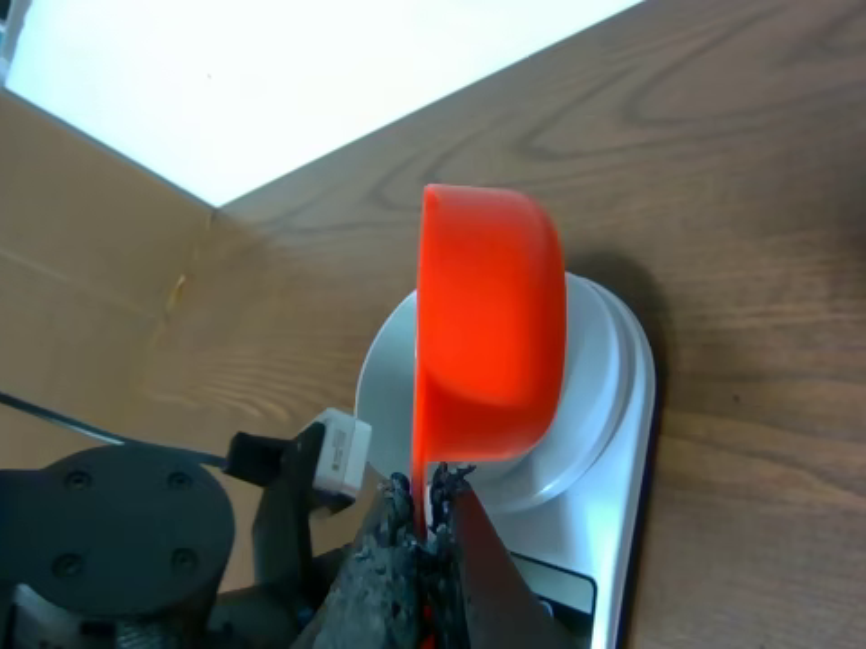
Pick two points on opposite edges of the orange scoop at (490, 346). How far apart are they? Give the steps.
Real span ≈ 2.4 cm
Edge pixels: (417, 344), (564, 350)
Span in pixels = √((564 - 417)² + (350 - 344)²) = 147 px
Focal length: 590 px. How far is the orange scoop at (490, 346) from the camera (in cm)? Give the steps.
Depth = focal length × real span / span in pixels = 590 × 2.4 / 147 = 9.6 cm
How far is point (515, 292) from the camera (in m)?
0.093
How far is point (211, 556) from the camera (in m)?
0.154
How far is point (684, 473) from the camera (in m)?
0.274
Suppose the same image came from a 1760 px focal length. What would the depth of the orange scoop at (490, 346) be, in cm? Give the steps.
Depth = focal length × real span / span in pixels = 1760 × 2.4 / 147 = 28.7 cm
